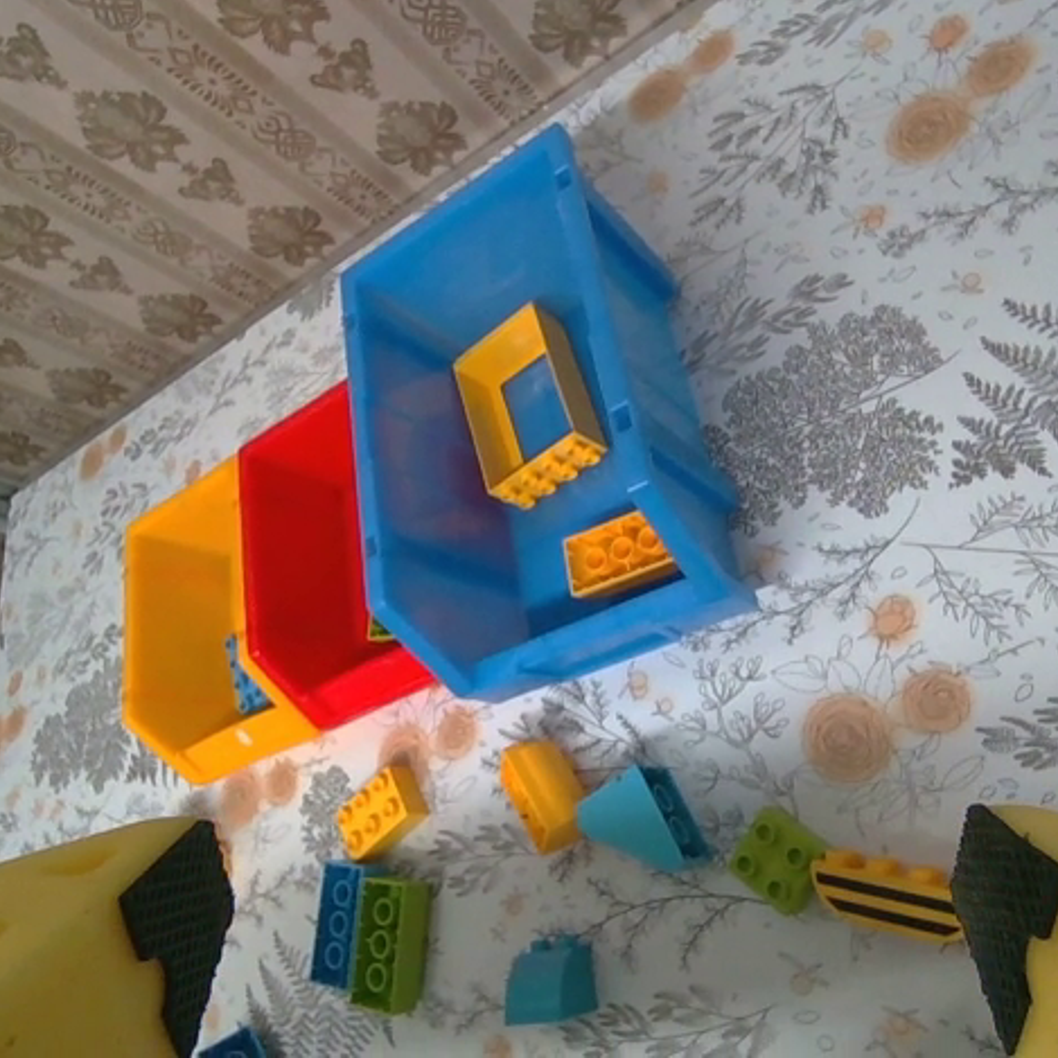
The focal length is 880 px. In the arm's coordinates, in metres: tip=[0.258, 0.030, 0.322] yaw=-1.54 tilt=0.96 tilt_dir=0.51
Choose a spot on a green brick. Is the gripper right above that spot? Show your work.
Green brick: at (777, 853)
Going straight down, the gripper lands at: (1028, 849)
Gap right in the picture ≈ -0.094 m
Gap up in the picture ≈ 0.001 m
Picture right, in the arm's axes = (cos(yaw), sin(yaw)) = (cos(-1.54), sin(-1.54)) = (0.031, -1.000)
Picture up, in the arm's axes = (-sin(yaw), cos(yaw)) = (1.000, 0.031)
Move = gap right · picture right + gap up · picture up = -0.094 · (0.031, -1.000) + 0.001 · (1.000, 0.031) = (-0.002, 0.094) m
Goal = tip + move = (0.258, 0.030) + (-0.002, 0.094) = (0.256, 0.124) m
Distance to move = √((-0.002)² + 0.094²) = 0.094 m
Lined up (within 0.02 m)? 0.094 ≥ 0.02, so no
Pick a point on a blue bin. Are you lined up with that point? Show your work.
Blue bin: at (465, 567)
Going straight down, the gripper lands at: (1028, 849)
Gap right in the picture ≈ -0.236 m
Gap up in the picture ≈ 0.145 m
Picture right, in the arm's axes = (cos(yaw), sin(yaw)) = (cos(-1.54), sin(-1.54)) = (0.031, -1.000)
Picture up, in the arm's axes = (-sin(yaw), cos(yaw)) = (1.000, 0.031)
Move = gap right · picture right + gap up · picture up = -0.236 · (0.031, -1.000) + 0.145 · (1.000, 0.031) = (0.138, 0.240) m
Goal = tip + move = (0.258, 0.030) + (0.138, 0.240) = (0.396, 0.270) m
Distance to move = √(0.138² + 0.240²) = 0.277 m
Lined up (within 0.02 m)? 0.277 ≥ 0.02, so no
